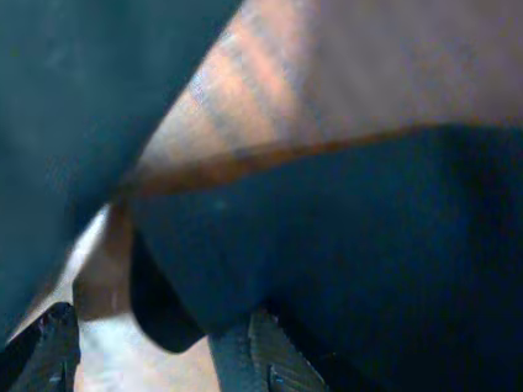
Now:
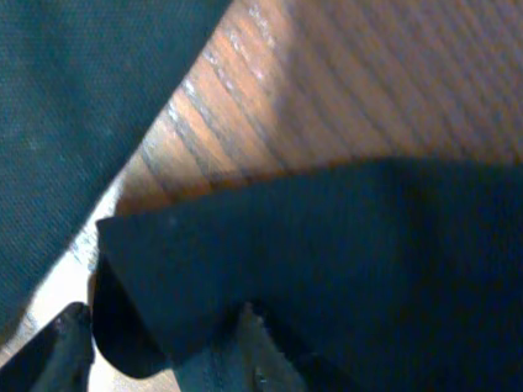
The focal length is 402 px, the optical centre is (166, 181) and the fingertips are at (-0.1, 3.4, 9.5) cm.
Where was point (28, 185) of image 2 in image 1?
[77, 119]
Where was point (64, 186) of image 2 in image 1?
[115, 120]
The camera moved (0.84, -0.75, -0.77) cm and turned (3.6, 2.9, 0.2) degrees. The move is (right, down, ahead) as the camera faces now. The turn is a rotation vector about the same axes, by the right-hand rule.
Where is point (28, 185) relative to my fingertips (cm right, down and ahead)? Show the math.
Match in image 1: (77, 119)
Lens distortion: small
With the camera's turn undone = (77, 119) rotated by (-3.6, -2.9, -0.2) degrees = (56, 144)
Shift in y = 144 - 185 = -41 px
Pixels from centre = 144 - 181 = -37 px
Depth = (focal length * move down - pixels from centre * move ahead) / shift = (402 * (-0.75) - (-37) * (-0.77)) / (-41) = (-301.5 - 28.49) / (-41) = -329.99 / (-41) = 8.0 cm
Right of the camera = (x - centre x) * depth / focal length = (28 - 166) * 8.0 / 402 = -2.7 cm
Down from the camera = (y - centre y) * depth / focal length = (185 - 181) * 8.0 / 402 = 0.1 cm
From the fingertips = (right, down, depth) - fingertips = (-2.7, 0.1, 8.0) - (-0.1, 3.4, 9.5) = (-2.6, -3.3, -1.5) cm
Between the fingers? no
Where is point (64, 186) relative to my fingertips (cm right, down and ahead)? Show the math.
Match in image 1: (115, 120)
Lens distortion: small
With the camera's turn undone = (115, 120) rotated by (-3.6, -2.9, -0.2) degrees = (94, 145)
Shift in y = 145 - 186 = -41 px
Pixels from centre = 145 - 181 = -36 px
Depth = (focal length * move down - pixels from centre * move ahead) / shift = (402 * (-0.75) - (-36) * (-0.77)) / (-41) = (-301.5 - 27.72) / (-41) = -329.22 / (-41) = 8.0 cm
Right of the camera = (x - centre x) * depth / focal length = (64 - 166) * 8.0 / 402 = -2.0 cm
Down from the camera = (y - centre y) * depth / focal length = (186 - 181) * 8.0 / 402 = 0.1 cm
From the fingertips = (right, down, depth) - fingertips = (-2.0, 0.1, 8.0) - (-0.1, 3.4, 9.5) = (-1.9, -3.3, -1.5) cm
Between the fingers? no
